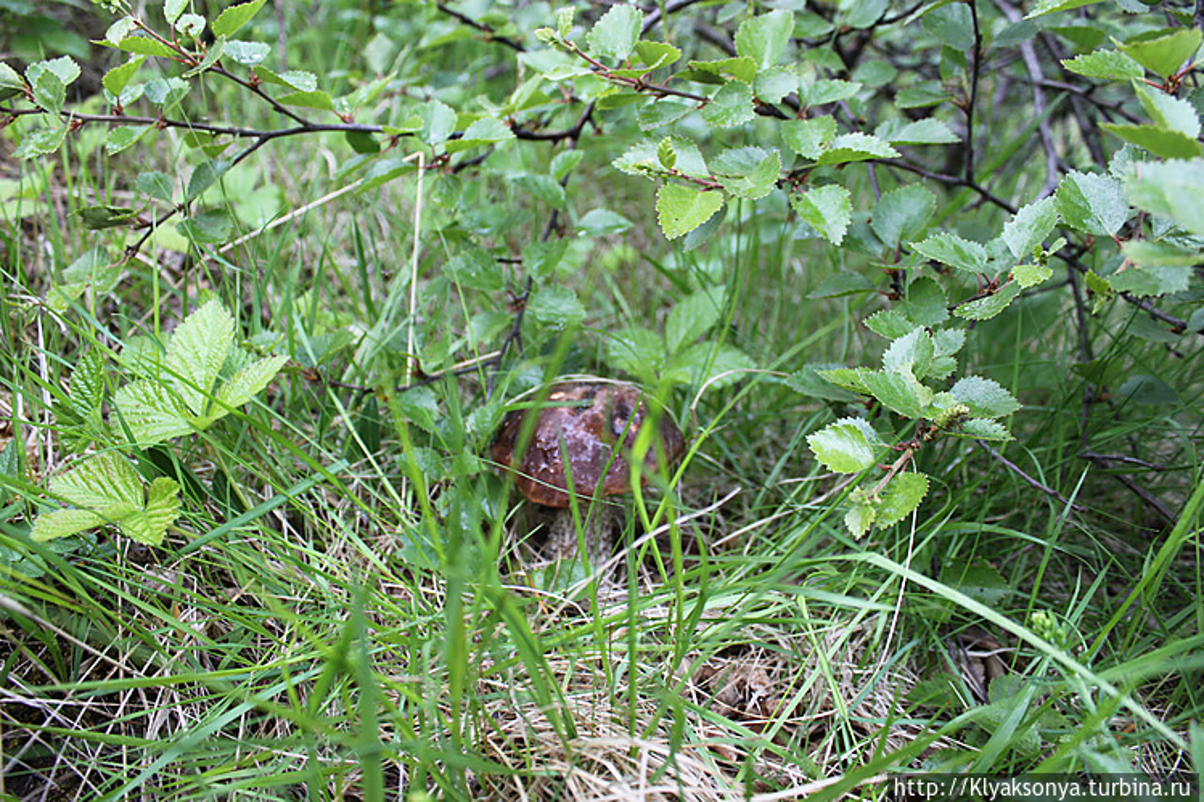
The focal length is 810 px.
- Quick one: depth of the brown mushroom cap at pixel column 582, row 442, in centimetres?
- 37.5 cm from the camera.
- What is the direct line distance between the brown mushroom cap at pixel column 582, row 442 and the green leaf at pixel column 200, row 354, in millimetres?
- roughly 169 mm
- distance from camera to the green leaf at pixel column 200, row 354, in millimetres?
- Somewhere near 345 mm.
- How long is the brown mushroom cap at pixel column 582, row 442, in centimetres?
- I make the brown mushroom cap at pixel column 582, row 442 about 8.4 cm.
